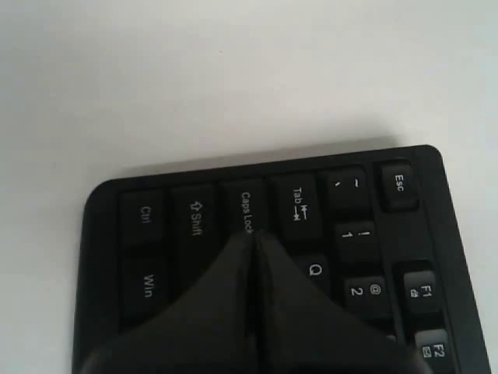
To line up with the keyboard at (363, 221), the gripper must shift right.
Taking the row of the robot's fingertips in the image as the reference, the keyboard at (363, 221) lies above it.
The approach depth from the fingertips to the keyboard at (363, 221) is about 2.0 cm.
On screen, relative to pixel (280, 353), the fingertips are higher.
